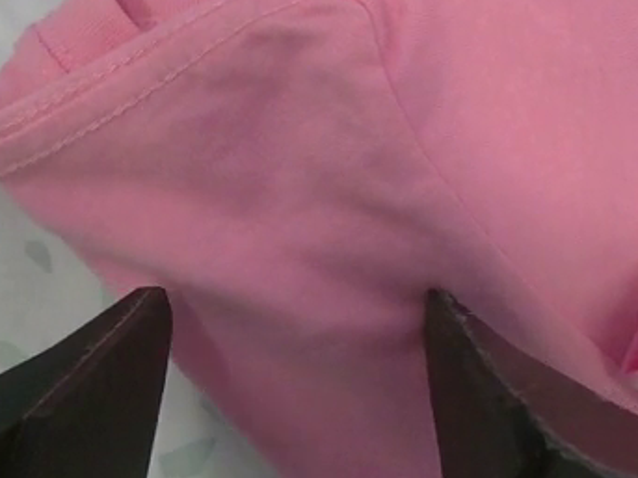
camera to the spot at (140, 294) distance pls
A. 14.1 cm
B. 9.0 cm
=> A.
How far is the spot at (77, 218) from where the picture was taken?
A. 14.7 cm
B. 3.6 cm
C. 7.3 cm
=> A.
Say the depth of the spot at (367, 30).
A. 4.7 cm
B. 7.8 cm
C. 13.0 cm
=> C.
